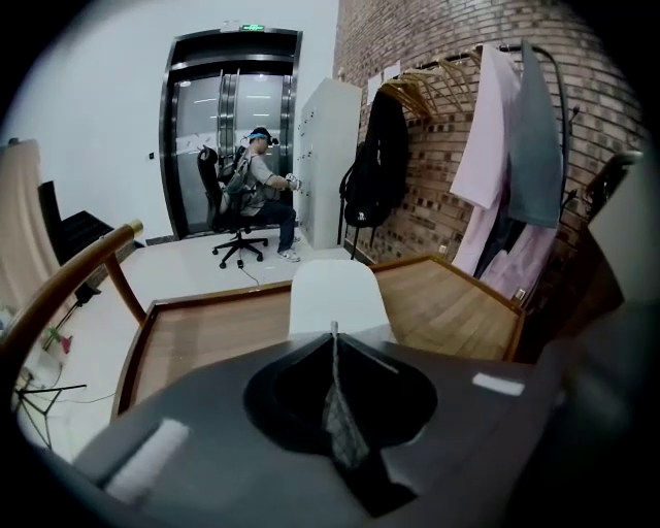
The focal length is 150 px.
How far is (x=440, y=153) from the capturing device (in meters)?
0.719

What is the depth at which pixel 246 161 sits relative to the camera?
1139 millimetres

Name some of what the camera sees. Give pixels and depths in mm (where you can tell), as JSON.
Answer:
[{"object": "shelf", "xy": [197, 335], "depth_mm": 160}, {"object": "slipper", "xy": [335, 294]}]

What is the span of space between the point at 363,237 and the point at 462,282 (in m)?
1.393

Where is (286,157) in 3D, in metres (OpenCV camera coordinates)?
(-0.696, -1.667, 2.182)

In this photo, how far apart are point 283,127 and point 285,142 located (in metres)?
0.251

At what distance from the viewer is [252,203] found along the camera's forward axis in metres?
1.389

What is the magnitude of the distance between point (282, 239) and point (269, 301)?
1518mm

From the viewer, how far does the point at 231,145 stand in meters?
1.768

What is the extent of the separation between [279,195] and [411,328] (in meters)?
2.602

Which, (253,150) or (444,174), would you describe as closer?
(444,174)

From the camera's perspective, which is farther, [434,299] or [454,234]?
[454,234]

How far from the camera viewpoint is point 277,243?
2.014 m

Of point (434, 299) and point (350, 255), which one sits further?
point (350, 255)

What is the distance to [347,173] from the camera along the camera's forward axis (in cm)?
108.6

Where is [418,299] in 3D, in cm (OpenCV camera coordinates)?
(16.3, 7.1, 26.1)

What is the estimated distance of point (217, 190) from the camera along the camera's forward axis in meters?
1.259

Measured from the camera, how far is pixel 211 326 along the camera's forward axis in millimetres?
177
